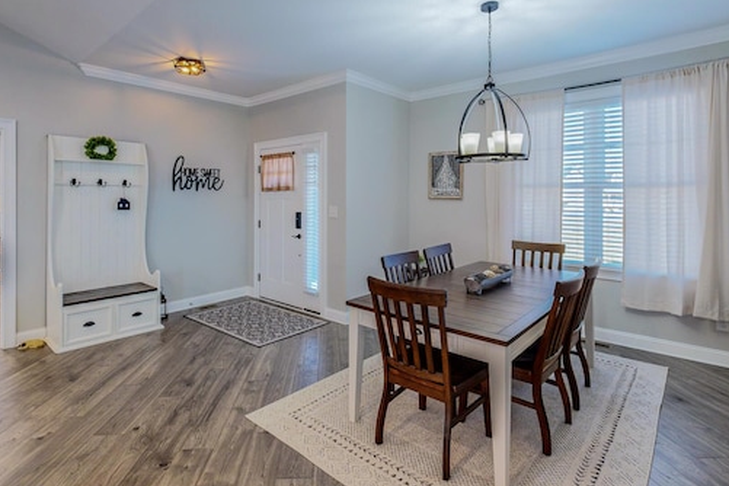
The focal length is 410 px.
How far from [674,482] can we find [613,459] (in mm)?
249

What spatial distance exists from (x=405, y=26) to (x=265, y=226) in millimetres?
3027

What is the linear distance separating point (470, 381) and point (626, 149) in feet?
9.30

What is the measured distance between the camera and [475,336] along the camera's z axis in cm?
189

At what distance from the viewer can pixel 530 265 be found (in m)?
3.79

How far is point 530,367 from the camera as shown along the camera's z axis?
87.3 inches

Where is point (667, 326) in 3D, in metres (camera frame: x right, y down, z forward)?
(2.59, 0.71, 3.66)

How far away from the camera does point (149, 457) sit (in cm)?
214

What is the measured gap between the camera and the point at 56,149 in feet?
12.0

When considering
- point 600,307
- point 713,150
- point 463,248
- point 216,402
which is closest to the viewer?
point 216,402

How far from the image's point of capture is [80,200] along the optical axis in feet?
12.8

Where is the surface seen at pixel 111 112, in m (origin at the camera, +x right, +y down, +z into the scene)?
(-2.62, -1.35, 4.04)

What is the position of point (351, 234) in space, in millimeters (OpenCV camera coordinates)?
(-152, -92, 4372)

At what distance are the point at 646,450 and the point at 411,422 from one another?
1.25 metres

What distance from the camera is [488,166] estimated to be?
4.43 m

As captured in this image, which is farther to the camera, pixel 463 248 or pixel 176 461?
pixel 463 248

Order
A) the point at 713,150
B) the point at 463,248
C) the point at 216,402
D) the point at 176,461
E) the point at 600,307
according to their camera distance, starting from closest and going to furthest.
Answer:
1. the point at 176,461
2. the point at 216,402
3. the point at 713,150
4. the point at 600,307
5. the point at 463,248

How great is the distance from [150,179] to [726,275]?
5401mm

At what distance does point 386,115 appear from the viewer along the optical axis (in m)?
4.72

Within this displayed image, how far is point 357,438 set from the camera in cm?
235

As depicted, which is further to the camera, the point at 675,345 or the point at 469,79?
the point at 469,79

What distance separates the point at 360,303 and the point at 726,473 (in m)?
1.97
